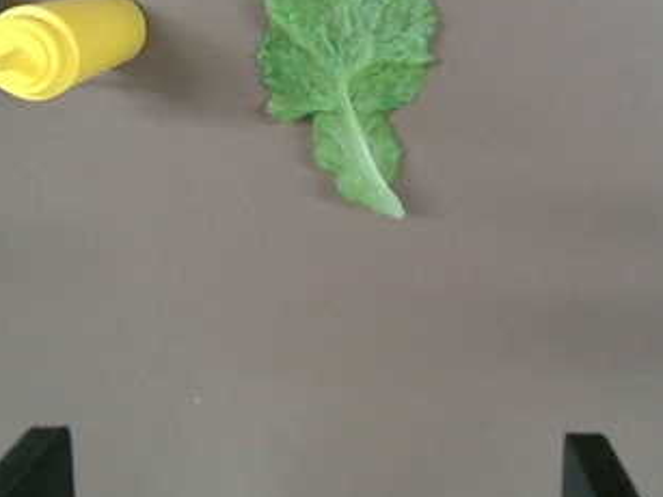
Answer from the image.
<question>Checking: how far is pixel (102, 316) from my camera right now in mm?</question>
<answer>619 millimetres</answer>
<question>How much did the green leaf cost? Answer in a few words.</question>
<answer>Can't tell from the photo</answer>
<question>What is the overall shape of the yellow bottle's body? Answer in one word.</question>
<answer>Cylindrical</answer>
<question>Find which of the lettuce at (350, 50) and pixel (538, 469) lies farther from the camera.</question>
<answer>pixel (538, 469)</answer>
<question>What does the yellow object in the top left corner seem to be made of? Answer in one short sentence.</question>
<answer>It seems to be made of plastic.</answer>
